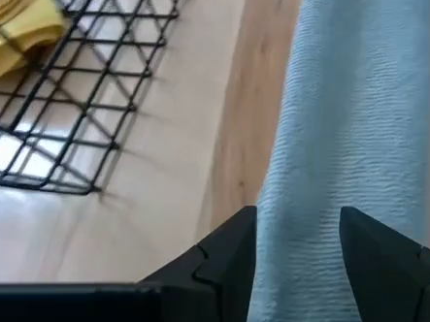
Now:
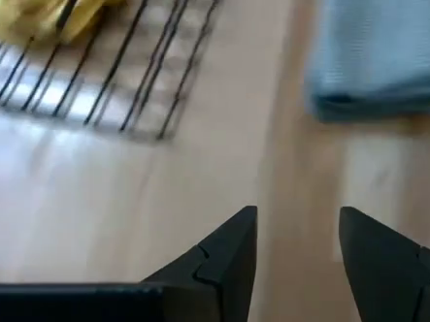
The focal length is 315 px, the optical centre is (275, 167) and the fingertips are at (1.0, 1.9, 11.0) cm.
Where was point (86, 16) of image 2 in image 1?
[11, 59]
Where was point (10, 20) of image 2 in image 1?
out of view
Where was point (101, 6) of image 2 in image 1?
[30, 48]
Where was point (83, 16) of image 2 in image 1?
[7, 61]
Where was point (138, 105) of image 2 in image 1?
[65, 157]
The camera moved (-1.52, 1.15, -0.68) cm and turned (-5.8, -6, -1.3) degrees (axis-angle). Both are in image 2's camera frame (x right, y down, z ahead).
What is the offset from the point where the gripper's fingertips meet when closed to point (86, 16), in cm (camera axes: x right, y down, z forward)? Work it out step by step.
Same point in image 1: (11, 59)
Lens distortion: small
Corrected for the turn = (11, 59) rotated by (5.8, 6, 1.3) degrees = (57, 27)
Shift in x = 57 − 86 = -29 px
Pixels from centre = 57 − 275 = -218 px
Depth = (focal length × move right − pixels from centre × move ahead) / shift = (315 × (-1.52) − (-218) × (-0.68)) / (-29) = (-478.8 − 148.24) / (-29) = -627.04 / (-29) = 21.6 cm
Right of the camera ≈ -13.1 cm
Down from the camera ≈ -10.6 cm
From the fingertips = (right, down, depth) − fingertips = (-13.1, -10.6, 21.6) − (1.0, 1.9, 11.0) = (-14.1, -12.5, 10.6) cm
Is that point where the fingertips would close? no
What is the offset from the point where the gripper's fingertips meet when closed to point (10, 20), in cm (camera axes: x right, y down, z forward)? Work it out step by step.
Same point in image 1: out of view, so can't triangulate
Depth ≈ 20.3 cm
Right of the camera ≈ -17.3 cm
Down from the camera ≈ -9.6 cm
From the fingertips = (right, down, depth) − fingertips = (-17.3, -9.6, 20.3) − (1.0, 1.9, 11.0) = (-18.3, -11.5, 9.3) cm
Is that point where the fingertips would close? no
